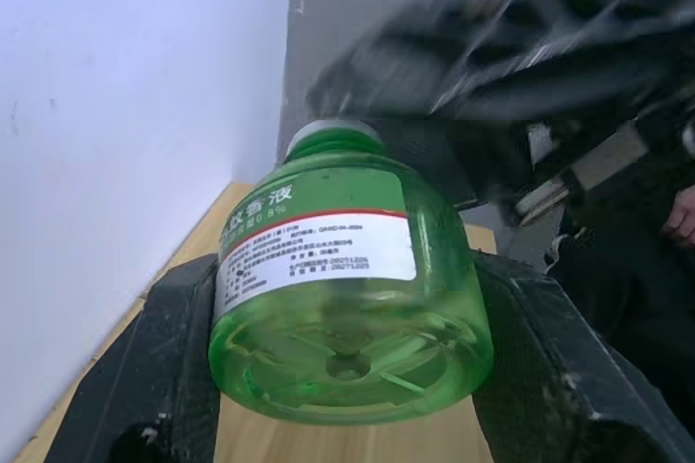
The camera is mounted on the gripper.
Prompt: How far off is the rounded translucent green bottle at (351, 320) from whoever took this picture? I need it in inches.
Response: 2.6 in

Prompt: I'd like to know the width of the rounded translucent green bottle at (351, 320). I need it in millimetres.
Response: 36 mm

